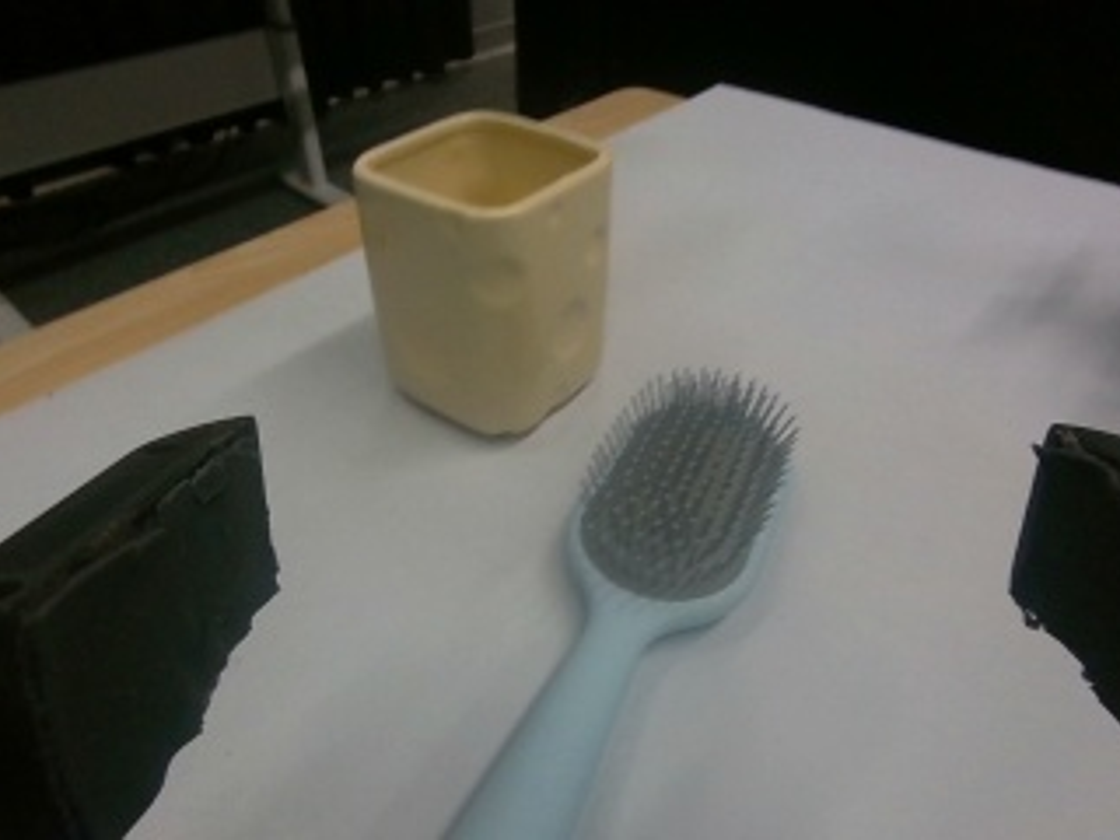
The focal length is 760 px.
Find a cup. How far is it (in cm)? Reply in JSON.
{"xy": [491, 330], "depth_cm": 29.3}
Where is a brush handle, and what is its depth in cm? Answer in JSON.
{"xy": [530, 792], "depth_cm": 19.7}
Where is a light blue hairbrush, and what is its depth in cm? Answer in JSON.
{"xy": [670, 519], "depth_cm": 26.5}
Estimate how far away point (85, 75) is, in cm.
146.4
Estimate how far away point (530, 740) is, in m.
0.210
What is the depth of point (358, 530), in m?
0.297
